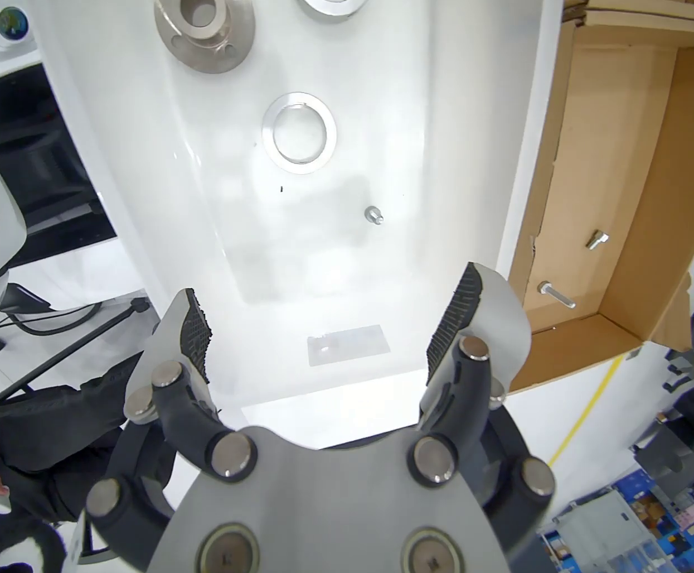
Operator: Work out how far the white tray at pixel [438, 129] is from the camera's viewpoint. Round it. Don't use digits.
Robot: Eight inches.
Operator: Determine whether the short silver bolt at pixel [597, 238] is positioned farther from the camera than the spot at [384, 22]. Return a boolean.
Robot: True
Operator: Let me know the depth of the flanged steel hub at pixel [203, 23]. Round it. Don't use digits.
Robot: Five inches.
Operator: How much distance separates the camera from the short silver stud at pixel [373, 214]? Round it. Don't use digits.
Robot: Eight inches.
